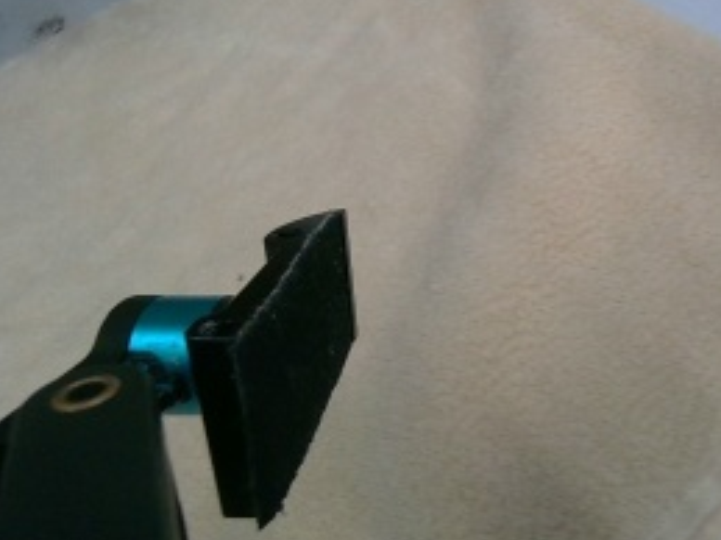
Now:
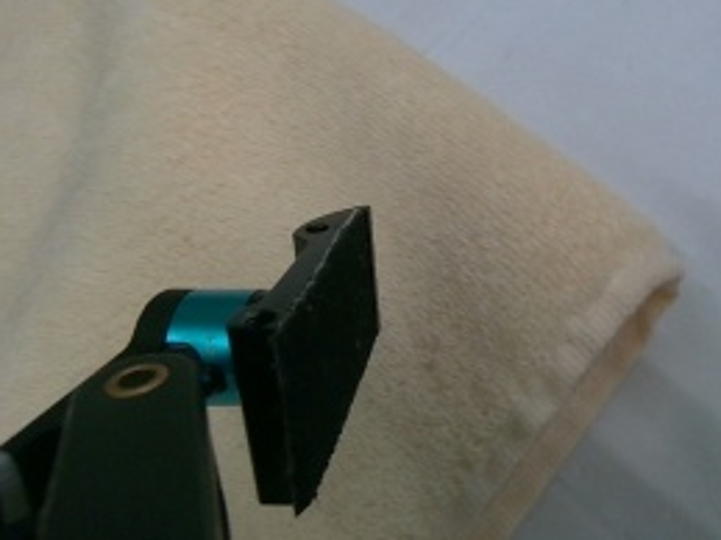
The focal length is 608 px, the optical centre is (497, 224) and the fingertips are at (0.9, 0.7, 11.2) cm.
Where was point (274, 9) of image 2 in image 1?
[635, 21]
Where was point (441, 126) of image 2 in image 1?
out of view
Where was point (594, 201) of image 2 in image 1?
out of view
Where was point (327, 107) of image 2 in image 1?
[690, 86]
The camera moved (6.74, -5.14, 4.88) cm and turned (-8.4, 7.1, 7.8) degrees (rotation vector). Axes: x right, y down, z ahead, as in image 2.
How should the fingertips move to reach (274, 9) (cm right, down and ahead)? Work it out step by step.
Match in image 1: (635, 21)
Lens distortion: small
Corrected for the turn = (635, 21) rotated by (8.4, -7.1, -7.8) degrees = (528, -92)
Parallax in x = 528 − 274 = 254 px
Pixels from centre = 528 − 497 = 31 px
Depth = (focal length × move right − pixels from centre × move ahead) / parallax = (608 × 6.74 − 31 × 4.88) / 254 = (4097.92 − 151.28) / 254 = 3946.64 / 254 = 15.5 cm
Right of the camera = (x − centre x) × depth / focal length = (274 − 497) × 15.5 / 608 = -5.7 cm
Down from the camera = (y − centre y) × depth / focal length = (9 − 224) × 15.5 / 608 = -5.5 cm
From the fingertips = (right, down, depth) − fingertips = (-5.7, -5.5, 15.5) − (0.9, 0.7, 11.2) = (-6.6, -6.2, 4.3) cm
Is that point where the fingertips would close? no
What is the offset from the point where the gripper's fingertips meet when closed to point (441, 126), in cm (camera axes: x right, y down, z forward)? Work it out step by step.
Match in image 1: out of view, so can't triangulate
Estimated depth ≈ 12.7 cm
Right of the camera = (x − centre x) × depth / focal length = (441 − 497) × 12.7 / 608 = -1.2 cm
Down from the camera = (y − centre y) × depth / focal length = (126 − 224) × 12.7 / 608 = -2.0 cm
From the fingertips = (right, down, depth) − fingertips = (-1.2, -2.0, 12.7) − (0.9, 0.7, 11.2) = (-2.1, -2.7, 1.5) cm
Is that point where the fingertips would close? no
